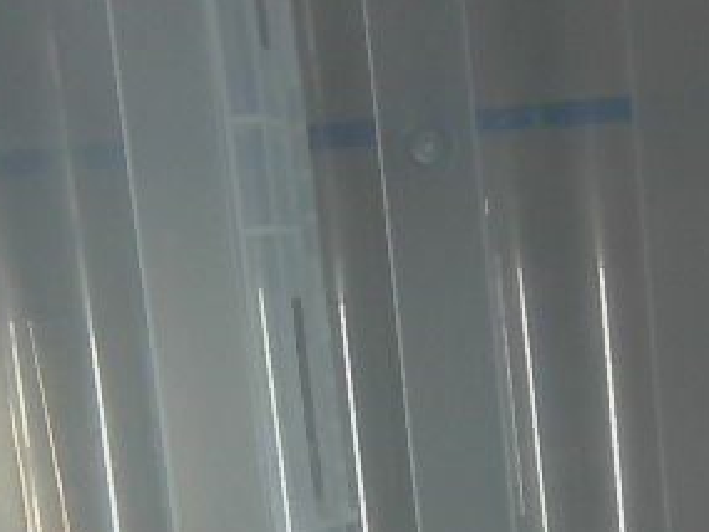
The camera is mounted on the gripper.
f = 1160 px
I'd like the distance from the camera to the point at (705, 297). (in inches) Write numbers in words. eleven inches
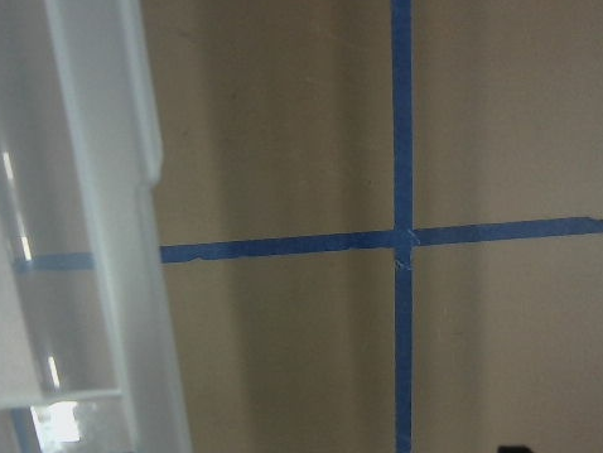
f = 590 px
I'd like the distance from the camera to the point at (598, 250). (in inches) Write numbers in words. thirteen inches
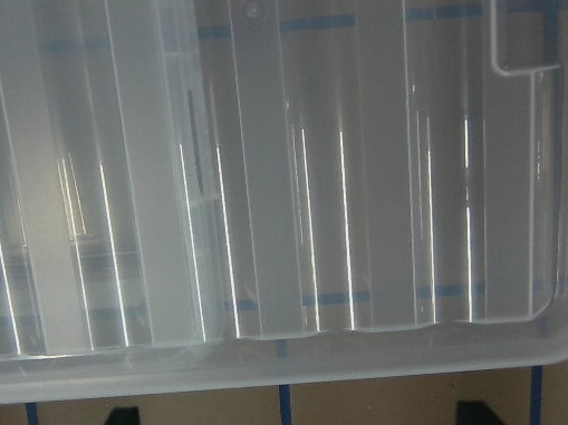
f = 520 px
I'd like the distance from the camera to the point at (82, 191). (in inches) Write numbers in words. eleven inches
